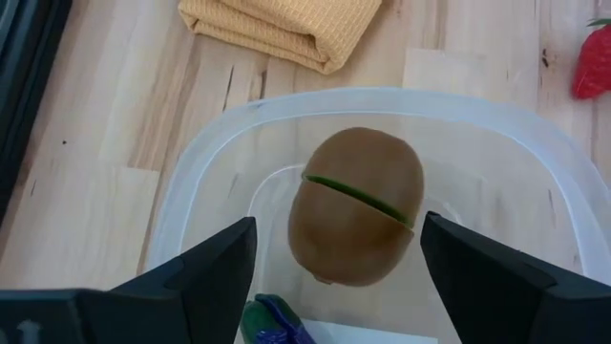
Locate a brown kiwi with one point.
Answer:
[355, 204]

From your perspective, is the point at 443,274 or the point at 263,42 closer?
the point at 443,274

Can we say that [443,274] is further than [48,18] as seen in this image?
No

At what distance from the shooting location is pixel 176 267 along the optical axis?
6.9cm

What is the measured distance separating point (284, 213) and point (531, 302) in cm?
11.9

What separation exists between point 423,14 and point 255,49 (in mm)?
100

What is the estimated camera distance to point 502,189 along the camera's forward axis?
0.510 feet

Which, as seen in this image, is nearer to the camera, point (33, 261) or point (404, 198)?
point (404, 198)

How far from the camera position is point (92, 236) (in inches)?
7.06

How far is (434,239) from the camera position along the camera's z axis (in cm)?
9.5

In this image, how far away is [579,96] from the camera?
0.518 feet

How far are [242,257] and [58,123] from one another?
18.7cm

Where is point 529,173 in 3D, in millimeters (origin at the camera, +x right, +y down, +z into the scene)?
(112, -1, 155)

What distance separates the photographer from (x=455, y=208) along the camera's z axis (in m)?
0.16

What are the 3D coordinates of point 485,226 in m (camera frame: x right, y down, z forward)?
(0.088, 0.026, 0.153)

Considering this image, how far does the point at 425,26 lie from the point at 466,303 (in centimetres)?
15.6

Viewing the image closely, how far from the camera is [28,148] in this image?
7.71 inches

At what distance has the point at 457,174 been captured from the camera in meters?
0.16

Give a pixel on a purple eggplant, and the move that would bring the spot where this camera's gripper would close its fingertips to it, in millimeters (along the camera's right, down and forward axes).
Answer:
(272, 326), offset (-25, 45, 21)
